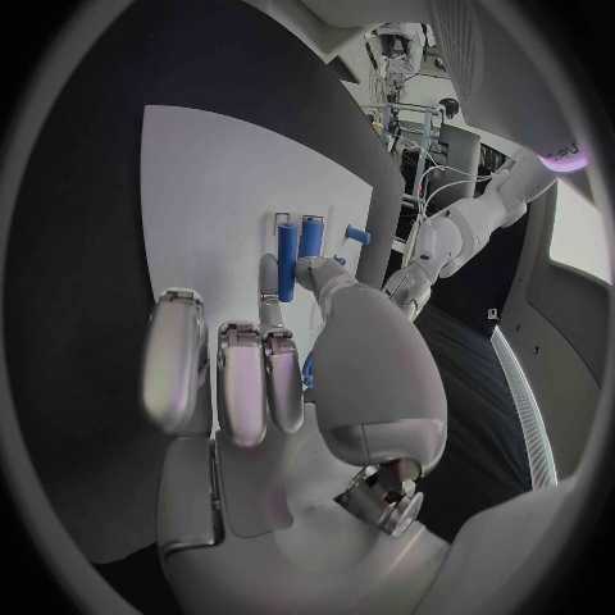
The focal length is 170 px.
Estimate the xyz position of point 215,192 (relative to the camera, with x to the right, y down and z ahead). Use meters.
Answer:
(-0.072, -0.075, 0.119)

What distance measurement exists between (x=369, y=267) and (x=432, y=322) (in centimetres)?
224.6

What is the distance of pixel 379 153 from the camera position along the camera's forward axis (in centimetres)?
31.3

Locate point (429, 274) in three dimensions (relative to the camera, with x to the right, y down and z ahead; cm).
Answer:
(26.6, -5.4, 30.3)

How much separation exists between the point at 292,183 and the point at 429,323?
252.6 centimetres

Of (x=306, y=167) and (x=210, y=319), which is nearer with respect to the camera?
(x=210, y=319)

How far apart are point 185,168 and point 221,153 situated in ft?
0.104

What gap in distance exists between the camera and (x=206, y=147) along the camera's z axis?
99 millimetres

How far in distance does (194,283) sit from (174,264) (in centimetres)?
2.3

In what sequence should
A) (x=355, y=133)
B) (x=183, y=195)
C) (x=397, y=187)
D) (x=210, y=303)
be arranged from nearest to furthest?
(x=183, y=195)
(x=210, y=303)
(x=355, y=133)
(x=397, y=187)

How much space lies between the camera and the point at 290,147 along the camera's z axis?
0.511 feet

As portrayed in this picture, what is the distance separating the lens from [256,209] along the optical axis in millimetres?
154

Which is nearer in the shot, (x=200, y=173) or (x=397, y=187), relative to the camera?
(x=200, y=173)

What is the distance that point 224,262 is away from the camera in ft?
0.485

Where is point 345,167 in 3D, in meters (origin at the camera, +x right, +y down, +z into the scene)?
(0.067, -0.180, 0.238)

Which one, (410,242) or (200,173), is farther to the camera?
(410,242)

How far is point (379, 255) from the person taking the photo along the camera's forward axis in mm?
521

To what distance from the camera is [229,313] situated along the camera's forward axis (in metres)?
0.170

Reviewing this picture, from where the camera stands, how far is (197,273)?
0.131 m

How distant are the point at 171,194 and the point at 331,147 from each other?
0.207m

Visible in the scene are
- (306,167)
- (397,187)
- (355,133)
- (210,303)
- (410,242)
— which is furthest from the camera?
(410,242)

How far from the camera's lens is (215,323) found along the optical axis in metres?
0.159

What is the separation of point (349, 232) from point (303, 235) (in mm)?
134
